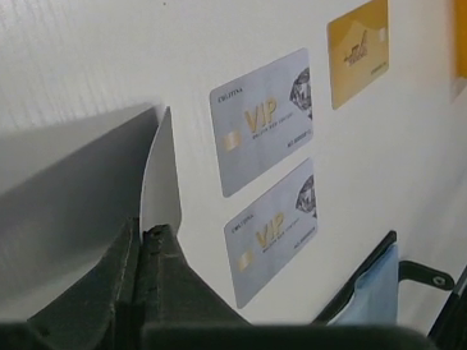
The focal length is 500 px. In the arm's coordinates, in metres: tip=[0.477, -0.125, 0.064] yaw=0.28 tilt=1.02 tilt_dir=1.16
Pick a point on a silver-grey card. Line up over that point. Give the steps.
Silver-grey card: pixel (262, 109)
Going straight down, the gripper lands at: (71, 212)
Gap right in the picture: about 0.115 m
Gap up in the picture: about 0.034 m
Picture right, in the arm's axes = (cos(yaw), sin(yaw)) = (cos(0.28), sin(0.28)) = (0.961, 0.276)
Picture up, in the arm's axes = (-sin(yaw), cos(yaw)) = (-0.276, 0.961)
Move = gap right * picture right + gap up * picture up = 0.115 * (0.961, 0.276) + 0.034 * (-0.276, 0.961) = (0.101, 0.064) m
Goal = tip + move = (0.477, -0.125) + (0.101, 0.064) = (0.578, -0.061) m
Length of the move = sqrt(0.101^2 + 0.064^2) = 0.120 m
Lined up already (within 0.02 m)? 0.120 >= 0.02, so no
